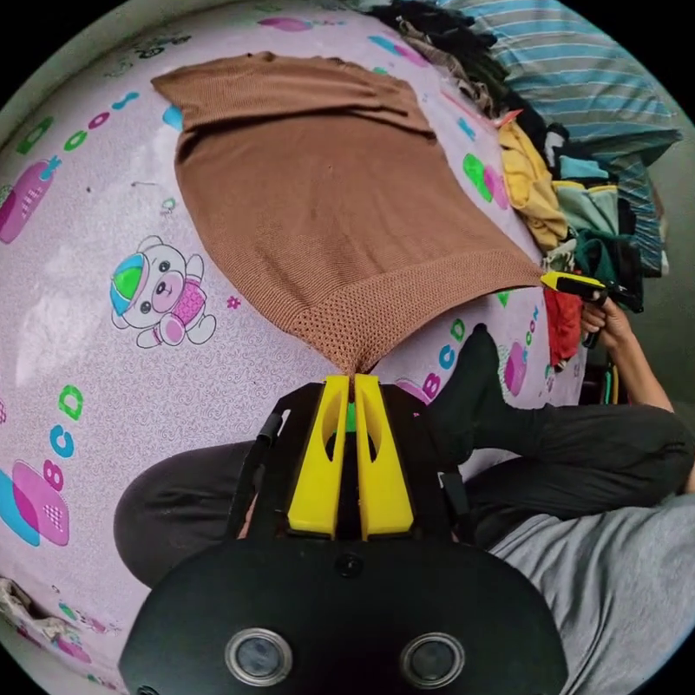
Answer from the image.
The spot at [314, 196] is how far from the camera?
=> Close to 30.8 cm.
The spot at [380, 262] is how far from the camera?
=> Close to 34.3 cm.
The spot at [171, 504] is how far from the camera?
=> Close to 12.4 cm.
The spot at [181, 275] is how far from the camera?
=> Close to 24.5 cm.
